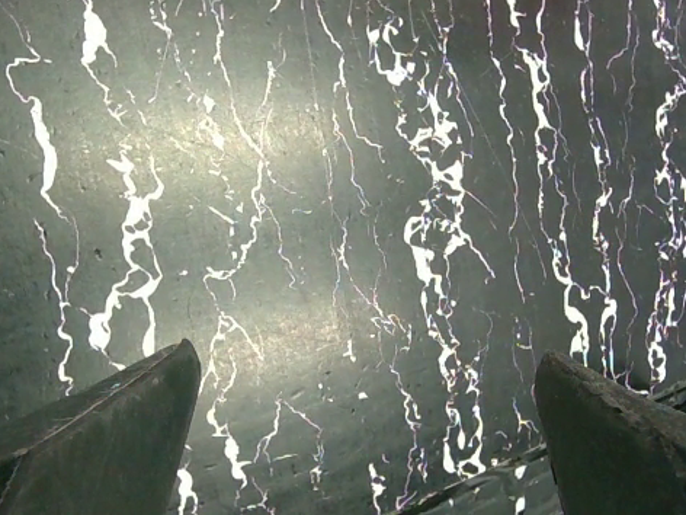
Q: Where along the depth axis is point (5,163), counting from the camera?
a. 19.2 in b. 7.5 in c. 12.0 in d. 4.7 in
A: c
Q: Tell me the distance between the camera and point (319,165).
a. 14.9 in b. 24.6 in
A: a
Q: Camera-to-point (111,297) range?
a. 7.1 in b. 13.0 in
A: b
Q: what is distance of point (685,330) to the camera
a. 45.3 in b. 94.1 in c. 195.6 in d. 21.8 in
A: d
Q: what is distance of point (534,488) to the camera
a. 18.9 in b. 12.4 in
A: a
Q: how far point (319,165) from point (111,297)
a. 6.0 in b. 3.0 in c. 12.0 in d. 24.2 in
A: a
Q: i need the depth for point (410,25)
a. 15.8 in b. 7.6 in c. 33.0 in d. 68.7 in
A: a
Q: camera to point (294,448) distance pls
a. 7.3 in b. 5.1 in c. 10.5 in d. 15.0 in
A: d
